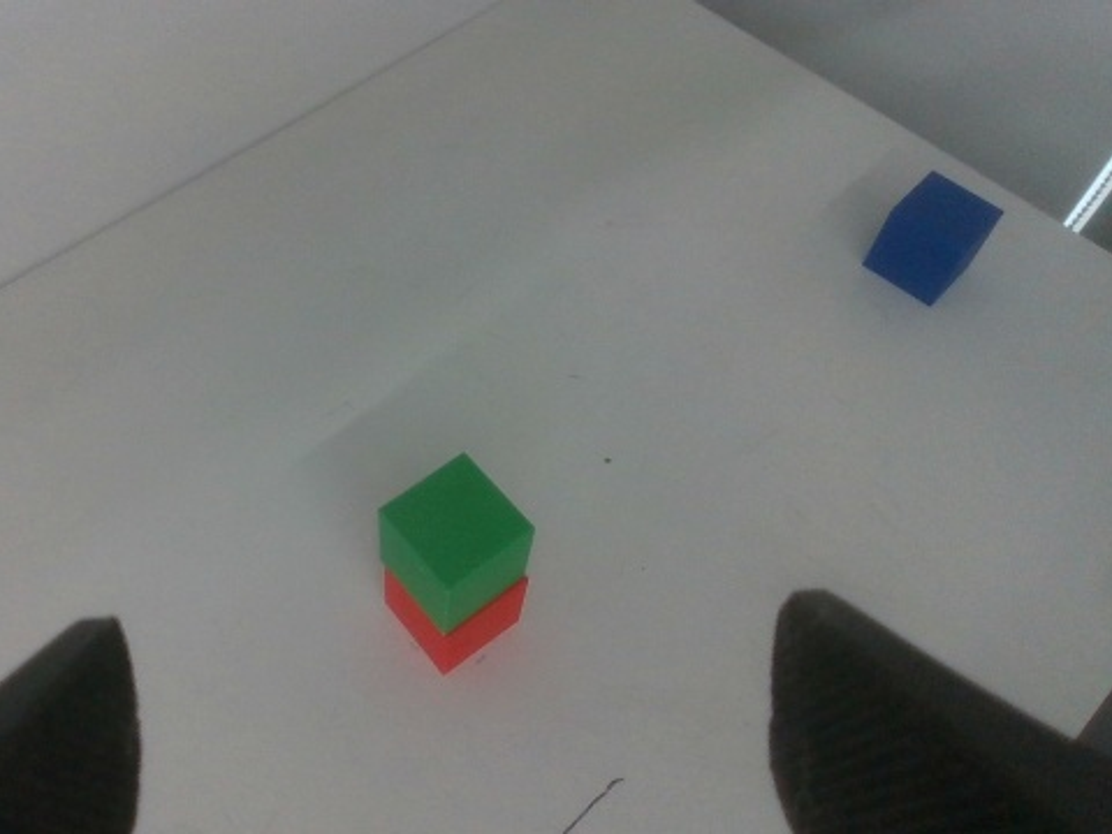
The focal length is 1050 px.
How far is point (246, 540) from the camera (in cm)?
58.3
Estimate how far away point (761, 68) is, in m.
0.826
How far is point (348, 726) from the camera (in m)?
0.521
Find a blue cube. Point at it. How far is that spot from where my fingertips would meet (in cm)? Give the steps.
Where the fingertips would meet: at (461, 689), depth ~ 11.9 cm
Blue cube: at (930, 237), depth ~ 62.7 cm
Ahead = object depth - fingertip depth = 62.7 - 11.9 = 50.8 cm
Right of the fingertips ~ 29.6 cm
Down from the fingertips ~ -13.8 cm
Distance = sqrt(ahead**2 + right**2 + down**2) = sqrt(50.8**2 + 29.6**2 + (-13.8)**2) = 60.4 cm
